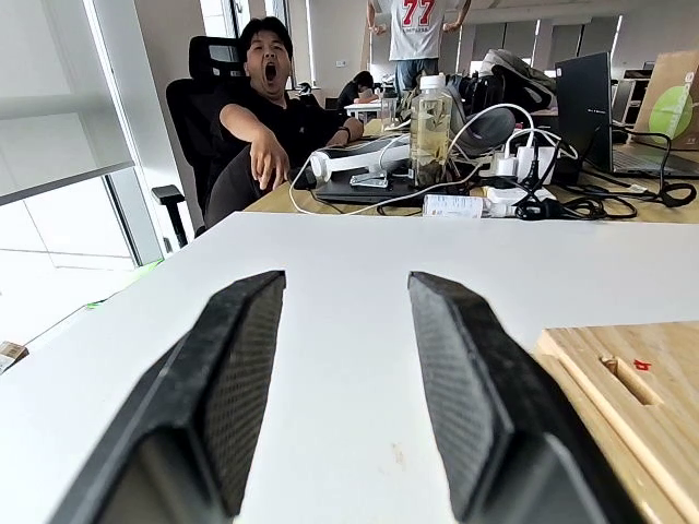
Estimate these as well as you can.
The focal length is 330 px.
Tell me if the spot at pixel column 585, row 222 is nearer to the camera than 10 inches.
a) Yes
b) No
b
Tell me if the spot at pixel column 333, row 408 is nearer to the camera than 12 inches.
a) No
b) Yes
b
Tell me if the spot at pixel column 44, row 480 is nearer to the camera than 4 inches.
a) Yes
b) No
b
Tell me if the spot at pixel column 680, row 119 is nearer to the camera than 60 inches.
a) Yes
b) No
a
Tell me if the spot at pixel column 33, row 46 is nearer to the camera than 19 inches.
a) No
b) Yes
a
